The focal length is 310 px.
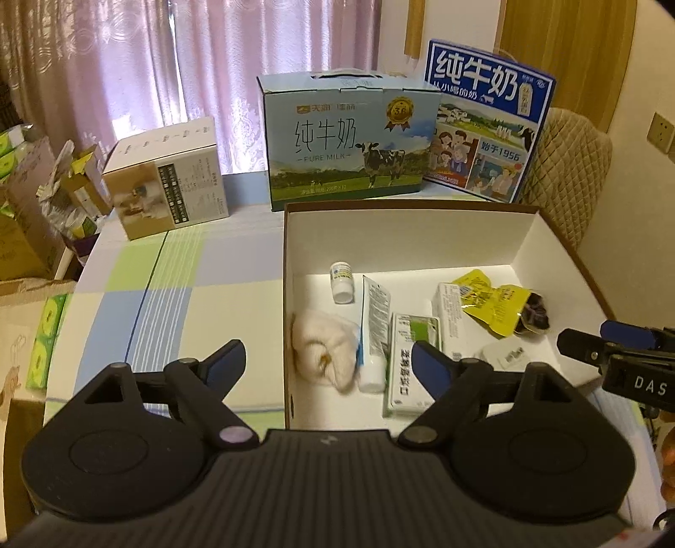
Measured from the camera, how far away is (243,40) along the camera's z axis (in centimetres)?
101.4

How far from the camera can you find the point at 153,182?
0.40 m

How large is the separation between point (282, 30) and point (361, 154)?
3.277 ft

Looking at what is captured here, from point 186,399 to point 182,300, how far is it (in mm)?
344

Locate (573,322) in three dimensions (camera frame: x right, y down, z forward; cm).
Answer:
(30.1, 6.6, 30.1)

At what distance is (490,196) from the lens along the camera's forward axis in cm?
55.6

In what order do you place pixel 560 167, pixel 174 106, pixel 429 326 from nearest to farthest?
pixel 429 326 → pixel 560 167 → pixel 174 106

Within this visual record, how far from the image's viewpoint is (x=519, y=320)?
0.34 m

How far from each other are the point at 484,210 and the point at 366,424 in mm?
285

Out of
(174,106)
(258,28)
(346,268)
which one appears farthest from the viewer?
(174,106)

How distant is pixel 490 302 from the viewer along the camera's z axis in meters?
0.37

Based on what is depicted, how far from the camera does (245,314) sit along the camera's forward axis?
37.3 cm

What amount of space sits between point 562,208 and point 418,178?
0.52 metres

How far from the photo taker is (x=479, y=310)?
371 millimetres

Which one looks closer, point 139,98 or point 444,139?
point 444,139

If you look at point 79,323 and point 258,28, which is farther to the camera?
point 258,28

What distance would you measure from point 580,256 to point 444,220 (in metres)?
0.84

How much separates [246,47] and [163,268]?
111.6 centimetres

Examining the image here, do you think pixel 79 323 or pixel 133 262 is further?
pixel 133 262

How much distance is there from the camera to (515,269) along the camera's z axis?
428 millimetres

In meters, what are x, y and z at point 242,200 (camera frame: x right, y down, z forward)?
(-0.153, -0.121, 0.528)

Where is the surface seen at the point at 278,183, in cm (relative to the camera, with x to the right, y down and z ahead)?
(-7.9, -13.3, 46.9)

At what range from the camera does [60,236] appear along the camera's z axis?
0.85m
